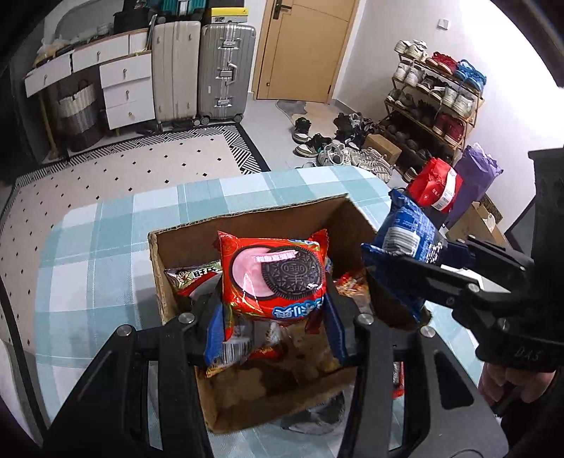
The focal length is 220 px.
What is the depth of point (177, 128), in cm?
149.5
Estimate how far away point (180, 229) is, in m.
0.193
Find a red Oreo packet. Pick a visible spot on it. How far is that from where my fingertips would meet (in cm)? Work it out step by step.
Where the fingertips would meet: at (276, 280), depth ~ 13.1 cm
Red Oreo packet: at (273, 279), depth ~ 9.9 cm
Forward = object depth - fingertip depth = 9.9 - 13.1 = -3.2 cm
Right of the fingertips ~ -0.1 cm
Down from the fingertips ~ -0.9 cm
Distance = sqrt(forward**2 + right**2 + down**2) = sqrt((-3.2)**2 + (-0.1)**2 + (-0.9)**2) = 3.3 cm
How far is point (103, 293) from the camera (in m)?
0.237
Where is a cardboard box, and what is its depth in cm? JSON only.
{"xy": [382, 145], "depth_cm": 158.1}
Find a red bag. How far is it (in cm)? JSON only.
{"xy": [435, 186], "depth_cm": 94.0}
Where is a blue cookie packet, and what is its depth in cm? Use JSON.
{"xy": [406, 233], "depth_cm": 13.4}
